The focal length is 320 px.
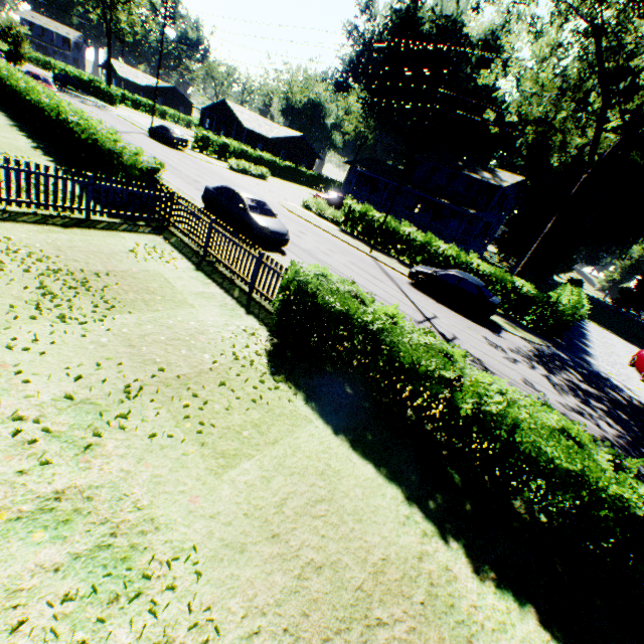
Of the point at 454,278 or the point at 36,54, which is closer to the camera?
the point at 454,278

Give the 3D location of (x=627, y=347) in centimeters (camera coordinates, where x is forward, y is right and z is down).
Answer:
(2712, 2573, 216)

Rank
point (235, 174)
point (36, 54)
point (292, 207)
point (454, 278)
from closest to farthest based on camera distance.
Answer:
point (454, 278), point (292, 207), point (235, 174), point (36, 54)

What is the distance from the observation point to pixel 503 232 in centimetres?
4984

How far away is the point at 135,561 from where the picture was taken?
3141 mm

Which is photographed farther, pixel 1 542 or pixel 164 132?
pixel 164 132

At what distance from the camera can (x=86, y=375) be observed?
4812mm

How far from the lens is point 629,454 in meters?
9.28

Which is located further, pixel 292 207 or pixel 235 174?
pixel 235 174

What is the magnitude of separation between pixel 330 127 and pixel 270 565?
89.8 m

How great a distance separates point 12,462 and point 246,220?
1154cm

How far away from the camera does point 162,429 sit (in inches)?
177

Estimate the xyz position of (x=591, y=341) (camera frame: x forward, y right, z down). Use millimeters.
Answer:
(23250, 19436, 1417)

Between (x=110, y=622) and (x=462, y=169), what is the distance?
144ft

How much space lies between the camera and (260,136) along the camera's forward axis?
49.0m

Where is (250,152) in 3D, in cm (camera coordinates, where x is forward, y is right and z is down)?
(4188, -936, -2205)

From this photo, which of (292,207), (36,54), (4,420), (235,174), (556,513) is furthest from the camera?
(36,54)

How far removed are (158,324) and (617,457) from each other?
8137 mm

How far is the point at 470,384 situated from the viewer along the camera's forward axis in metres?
5.24

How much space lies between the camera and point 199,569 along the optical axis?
3.28m

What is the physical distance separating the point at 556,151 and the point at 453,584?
24.3 metres

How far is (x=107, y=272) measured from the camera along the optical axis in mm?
7406

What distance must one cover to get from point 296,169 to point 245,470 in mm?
51238
